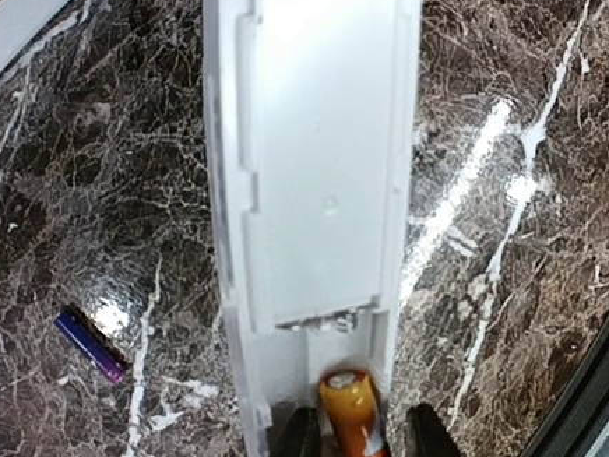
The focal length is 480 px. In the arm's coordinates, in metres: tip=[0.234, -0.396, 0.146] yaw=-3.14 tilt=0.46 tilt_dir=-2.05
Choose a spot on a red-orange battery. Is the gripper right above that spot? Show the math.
Red-orange battery: pixel (347, 392)
Where the gripper would land: (364, 425)
Error right in the image ≈ -0.005 m
Error up in the image ≈ 0.013 m
Image right, in the arm's axes = (cos(yaw), sin(yaw)) = (cos(-3.14), sin(-3.14)) = (-1.000, -0.002)
Image up, in the arm's axes = (-sin(yaw), cos(yaw)) = (0.002, -1.000)
Move = error right × image right + error up × image up = -0.005 × (-1.000, -0.002) + 0.013 × (0.002, -1.000) = (0.005, -0.013) m
Target = tip + move = (0.234, -0.396) + (0.005, -0.013) = (0.239, -0.409) m
Distance to move = √(0.005² + (-0.013)²) = 0.014 m
Lined up (within 0.02 m)? 0.014 < 0.02, so yes
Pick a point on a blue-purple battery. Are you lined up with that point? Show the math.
Blue-purple battery: pixel (67, 322)
Where the gripper would land: (364, 425)
Error right in the image ≈ -0.113 m
Error up in the image ≈ -0.017 m, ignoring height (the point only appears above the landing spot because of the viewpoint)
Image right, in the arm's axes = (cos(yaw), sin(yaw)) = (cos(-3.14), sin(-3.14)) = (-1.000, -0.002)
Image up, in the arm's axes = (-sin(yaw), cos(yaw)) = (0.002, -1.000)
Move = error right × image right + error up × image up = -0.113 × (-1.000, -0.002) + (-0.017) × (0.002, -1.000) = (0.113, 0.017) m
Target = tip + move = (0.234, -0.396) + (0.113, 0.017) = (0.347, -0.379) m
Distance to move = √(0.113² + 0.017²) = 0.114 m
Lined up (within 0.02 m)? 0.114 ≥ 0.02, so no
